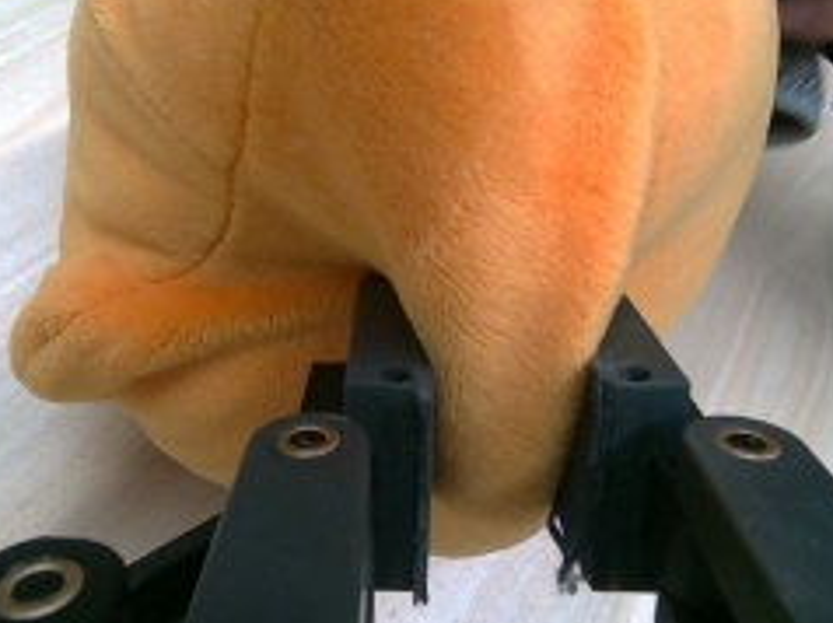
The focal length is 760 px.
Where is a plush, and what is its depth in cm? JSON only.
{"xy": [425, 68], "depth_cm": 7.4}
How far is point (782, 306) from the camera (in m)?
0.254
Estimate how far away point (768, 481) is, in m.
0.065
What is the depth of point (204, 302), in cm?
9.9
